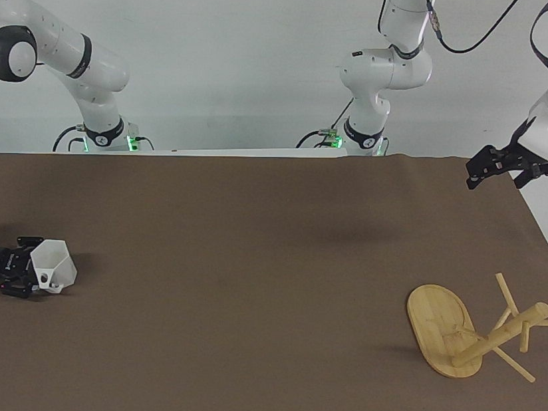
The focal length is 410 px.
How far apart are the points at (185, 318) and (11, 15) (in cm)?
73.2
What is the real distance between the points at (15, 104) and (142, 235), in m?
1.152
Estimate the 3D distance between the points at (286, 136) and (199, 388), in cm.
145.1
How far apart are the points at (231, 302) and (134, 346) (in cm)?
23.9
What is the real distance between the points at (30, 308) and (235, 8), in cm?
123.6
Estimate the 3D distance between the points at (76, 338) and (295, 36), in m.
1.349
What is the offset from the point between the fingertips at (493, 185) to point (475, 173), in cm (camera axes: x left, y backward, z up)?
6.9, 5.7, 1.3
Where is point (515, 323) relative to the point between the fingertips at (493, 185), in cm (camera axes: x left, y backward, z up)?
0.8, 6.9, -24.4
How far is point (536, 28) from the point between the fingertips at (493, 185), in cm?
27.7
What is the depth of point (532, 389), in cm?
85.9
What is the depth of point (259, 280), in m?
0.998
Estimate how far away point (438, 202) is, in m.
1.149
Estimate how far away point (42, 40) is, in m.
0.899
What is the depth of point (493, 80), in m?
1.771
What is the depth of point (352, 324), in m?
0.937
